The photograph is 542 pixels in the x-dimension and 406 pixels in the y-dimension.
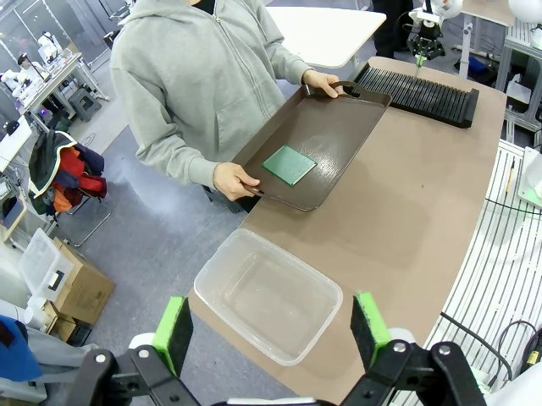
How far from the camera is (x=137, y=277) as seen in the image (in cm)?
200.6

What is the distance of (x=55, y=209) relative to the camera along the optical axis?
2.098m

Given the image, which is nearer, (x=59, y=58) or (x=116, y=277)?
(x=116, y=277)

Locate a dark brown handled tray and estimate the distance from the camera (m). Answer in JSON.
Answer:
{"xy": [334, 136], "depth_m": 0.729}

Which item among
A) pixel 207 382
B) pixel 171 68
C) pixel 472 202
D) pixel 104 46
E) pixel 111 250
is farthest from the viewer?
pixel 104 46

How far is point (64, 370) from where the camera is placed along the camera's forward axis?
141.4 cm

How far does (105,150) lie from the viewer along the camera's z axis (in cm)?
304.5

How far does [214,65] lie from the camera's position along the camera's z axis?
685mm

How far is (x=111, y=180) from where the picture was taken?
271.4cm

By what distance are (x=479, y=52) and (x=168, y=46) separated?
2.959 m

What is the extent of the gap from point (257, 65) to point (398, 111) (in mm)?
512

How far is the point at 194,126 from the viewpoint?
794mm

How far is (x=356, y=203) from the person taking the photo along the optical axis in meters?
0.823

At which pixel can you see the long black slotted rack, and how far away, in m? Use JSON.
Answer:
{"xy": [422, 89], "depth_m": 0.949}

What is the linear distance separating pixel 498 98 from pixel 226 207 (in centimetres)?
173.6

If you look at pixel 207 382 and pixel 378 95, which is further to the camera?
pixel 207 382

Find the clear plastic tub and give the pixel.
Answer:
(208,293)

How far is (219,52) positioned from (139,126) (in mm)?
277

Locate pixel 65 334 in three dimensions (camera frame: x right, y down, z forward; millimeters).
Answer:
(-1455, 902, 1674)

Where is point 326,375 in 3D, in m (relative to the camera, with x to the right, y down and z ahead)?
(0.124, 0.381, 0.612)
